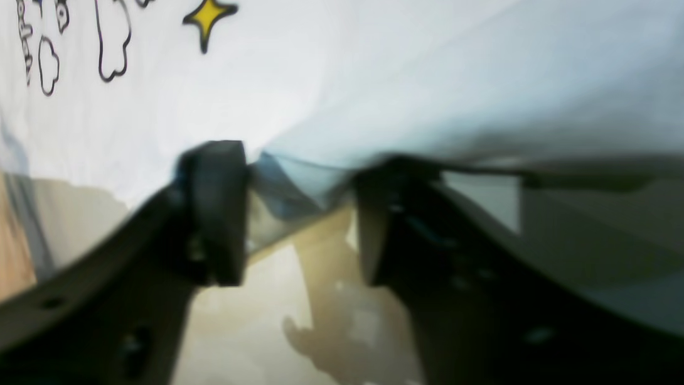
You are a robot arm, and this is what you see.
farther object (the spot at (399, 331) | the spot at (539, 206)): spot at (399, 331)
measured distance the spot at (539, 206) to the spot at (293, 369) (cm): 13.4
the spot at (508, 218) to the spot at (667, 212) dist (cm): 3.5
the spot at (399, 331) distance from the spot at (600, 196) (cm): 8.0
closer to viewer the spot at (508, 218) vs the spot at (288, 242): spot at (508, 218)
